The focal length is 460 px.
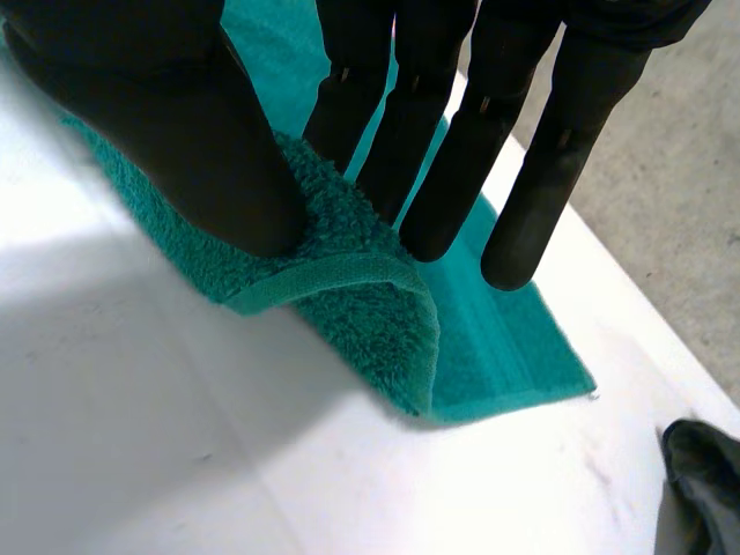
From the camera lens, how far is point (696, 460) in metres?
0.276

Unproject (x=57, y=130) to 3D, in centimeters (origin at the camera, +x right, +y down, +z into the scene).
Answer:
(-10.1, -4.7, 14.8)

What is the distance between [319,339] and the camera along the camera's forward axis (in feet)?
0.522

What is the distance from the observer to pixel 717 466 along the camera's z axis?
10.62 inches

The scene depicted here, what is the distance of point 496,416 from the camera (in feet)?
0.656

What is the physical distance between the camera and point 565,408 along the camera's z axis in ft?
0.788

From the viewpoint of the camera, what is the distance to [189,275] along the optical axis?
5.56 inches

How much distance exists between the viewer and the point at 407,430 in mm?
163

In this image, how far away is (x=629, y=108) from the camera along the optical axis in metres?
0.517

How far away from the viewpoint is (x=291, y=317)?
0.516 ft

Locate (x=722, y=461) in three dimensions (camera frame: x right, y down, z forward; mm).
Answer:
(213, 112, 269)
